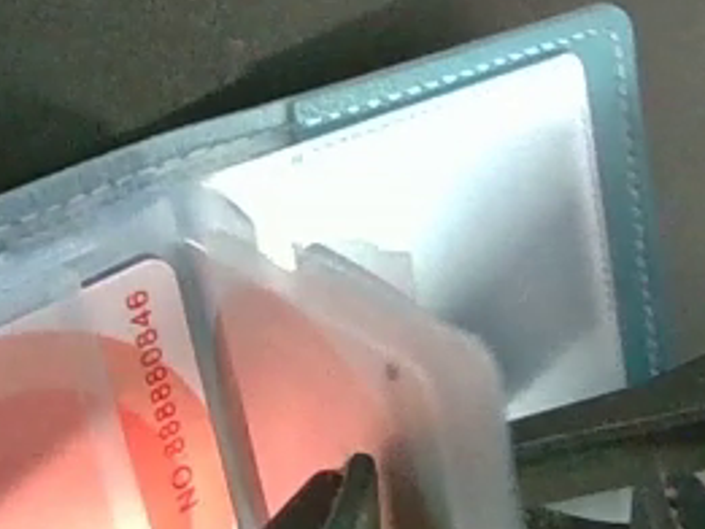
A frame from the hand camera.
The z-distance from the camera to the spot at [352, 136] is 0.136 m.
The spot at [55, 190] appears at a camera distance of 0.120 m.
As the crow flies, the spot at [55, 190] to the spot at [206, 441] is 0.032 m.
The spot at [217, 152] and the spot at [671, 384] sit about 0.067 m from each other.
